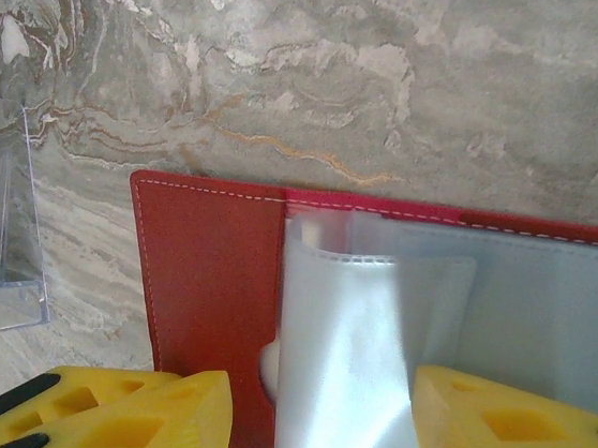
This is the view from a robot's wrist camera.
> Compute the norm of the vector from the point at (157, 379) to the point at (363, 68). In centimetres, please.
Around 10.9 centimetres.
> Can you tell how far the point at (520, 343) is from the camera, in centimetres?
Around 8.2 centimetres.
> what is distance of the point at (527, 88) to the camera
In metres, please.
Around 0.078 metres.
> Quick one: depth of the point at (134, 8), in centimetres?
Around 13.4 centimetres.
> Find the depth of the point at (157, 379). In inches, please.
Around 5.2 inches.
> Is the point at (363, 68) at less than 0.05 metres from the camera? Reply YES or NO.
NO.
